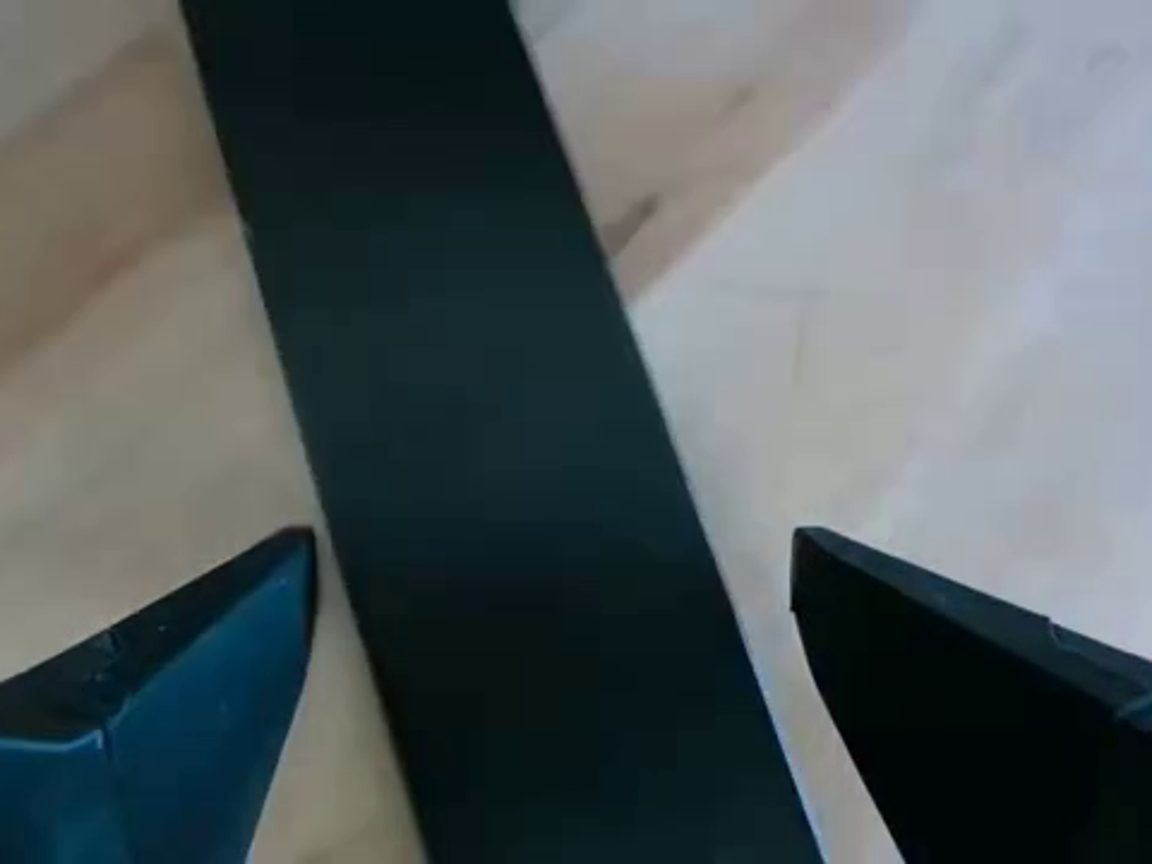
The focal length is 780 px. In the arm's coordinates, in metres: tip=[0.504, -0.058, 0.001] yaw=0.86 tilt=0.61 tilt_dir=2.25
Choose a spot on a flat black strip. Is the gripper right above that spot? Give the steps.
Flat black strip: at (462, 433)
Going straight down, the gripper lands at: (547, 570)
Offset right in the image: about -0.013 m
Offset up in the image: about 0.020 m
Image right, in the arm's axes = (cos(yaw), sin(yaw)) = (cos(0.86), sin(0.86)) = (0.652, 0.758)
Image up, in the arm's axes = (-sin(yaw), cos(yaw)) = (-0.758, 0.652)
Move = offset right * image right + offset up * image up = -0.013 * (0.652, 0.758) + 0.020 * (-0.758, 0.652) = (-0.024, 0.003) m
Goal = tip + move = (0.504, -0.058) + (-0.024, 0.003) = (0.480, -0.055) m
Distance to move = sqrt((-0.024)^2 + 0.003^2) = 0.024 m
Lined up (within 0.02 m)? 0.024 >= 0.02, so no
